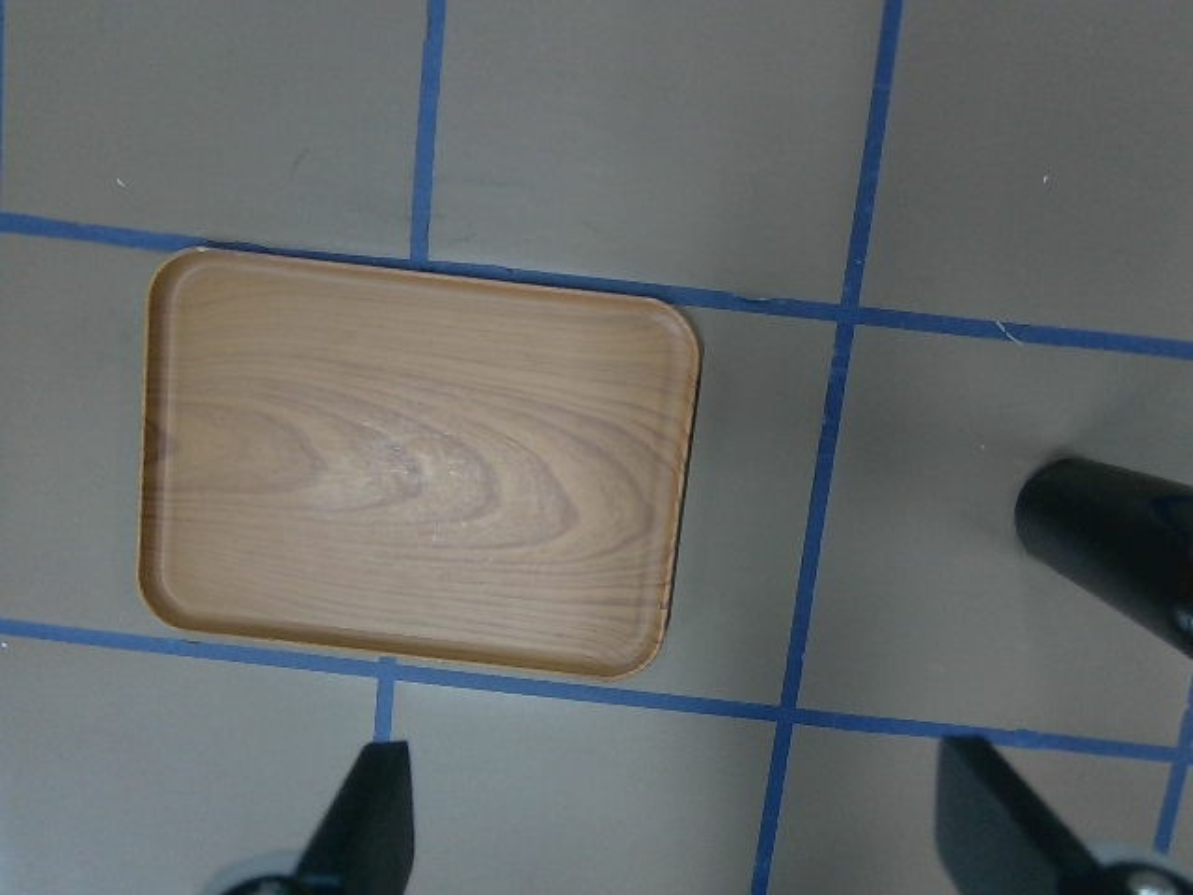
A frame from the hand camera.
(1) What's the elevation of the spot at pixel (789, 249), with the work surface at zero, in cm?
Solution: about 0.0 centimeters
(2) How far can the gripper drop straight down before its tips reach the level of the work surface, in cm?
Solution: about 34.9 centimeters
